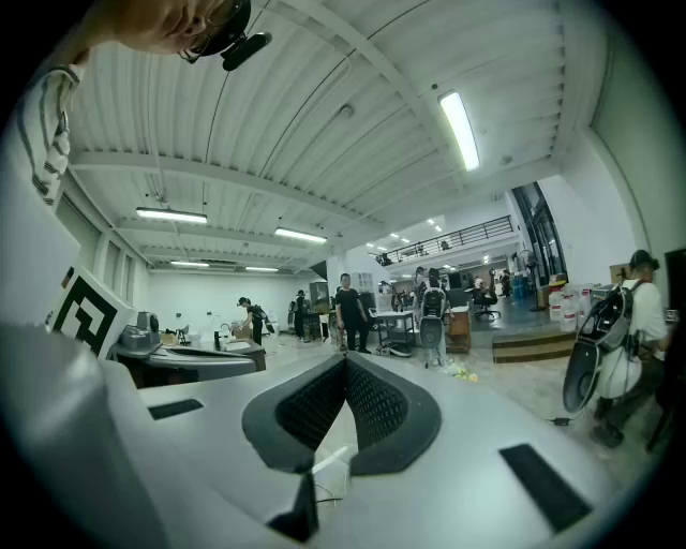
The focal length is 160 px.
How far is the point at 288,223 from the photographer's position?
320.8 centimetres

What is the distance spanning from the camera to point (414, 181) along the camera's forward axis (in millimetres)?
2272

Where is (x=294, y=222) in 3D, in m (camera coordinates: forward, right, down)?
(3.182, -1.065, -1.031)

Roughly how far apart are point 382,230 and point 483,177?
2.328 m

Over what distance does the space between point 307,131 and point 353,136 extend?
495 millimetres

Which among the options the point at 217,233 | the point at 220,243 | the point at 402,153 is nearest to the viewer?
the point at 402,153

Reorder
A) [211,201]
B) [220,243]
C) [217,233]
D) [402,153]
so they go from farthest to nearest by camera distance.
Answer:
[220,243] > [217,233] > [211,201] > [402,153]

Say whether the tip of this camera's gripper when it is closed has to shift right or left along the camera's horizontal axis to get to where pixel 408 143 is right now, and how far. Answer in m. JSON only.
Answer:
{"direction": "right", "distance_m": 0.758}

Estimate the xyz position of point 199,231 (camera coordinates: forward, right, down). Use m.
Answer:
(2.596, -2.990, -0.845)

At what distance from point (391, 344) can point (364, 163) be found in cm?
315.3

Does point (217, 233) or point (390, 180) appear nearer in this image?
point (390, 180)

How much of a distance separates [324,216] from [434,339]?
2861 millimetres

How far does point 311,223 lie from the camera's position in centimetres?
333.3

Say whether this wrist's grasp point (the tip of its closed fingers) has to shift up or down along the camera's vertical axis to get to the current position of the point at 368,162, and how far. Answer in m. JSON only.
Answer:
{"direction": "up", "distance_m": 1.481}

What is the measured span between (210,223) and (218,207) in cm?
67.6

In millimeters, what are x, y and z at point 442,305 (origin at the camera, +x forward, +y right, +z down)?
(1971, 1303, 445)

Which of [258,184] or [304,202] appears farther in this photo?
[304,202]

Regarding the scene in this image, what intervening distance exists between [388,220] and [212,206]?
11.572ft

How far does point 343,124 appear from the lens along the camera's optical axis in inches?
51.10

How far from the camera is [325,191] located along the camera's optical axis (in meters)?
2.364

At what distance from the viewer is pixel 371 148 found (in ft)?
5.343

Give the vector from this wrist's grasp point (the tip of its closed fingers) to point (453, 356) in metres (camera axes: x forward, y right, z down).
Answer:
(2.055, 1.767, 1.320)

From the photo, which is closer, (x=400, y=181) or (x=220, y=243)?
(x=400, y=181)

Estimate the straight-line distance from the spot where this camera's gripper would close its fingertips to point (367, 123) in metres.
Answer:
1.983

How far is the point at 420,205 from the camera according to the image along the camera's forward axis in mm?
2991

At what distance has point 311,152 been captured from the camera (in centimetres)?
160.5

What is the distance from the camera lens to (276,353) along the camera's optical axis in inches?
136.50
